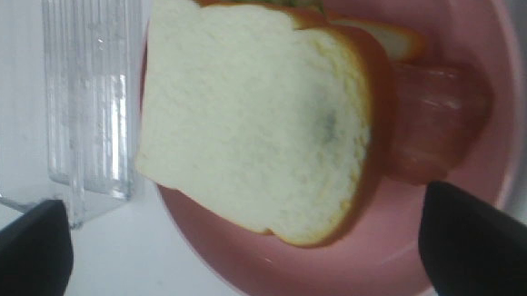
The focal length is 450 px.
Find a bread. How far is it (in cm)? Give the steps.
Position in the image: (269, 103)
Opposite edges: (239, 224), (282, 7)
Size in pixels = sqrt((282 - 239)^2 + (224 - 7)^2) = 221 px
Physical size ≈ 9.8 cm
Depth = focal length * physical size / size in pixels = 450 * 9.8 / 221 = 20.0 cm
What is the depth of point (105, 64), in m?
0.352
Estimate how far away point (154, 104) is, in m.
0.233
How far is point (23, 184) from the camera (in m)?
0.419
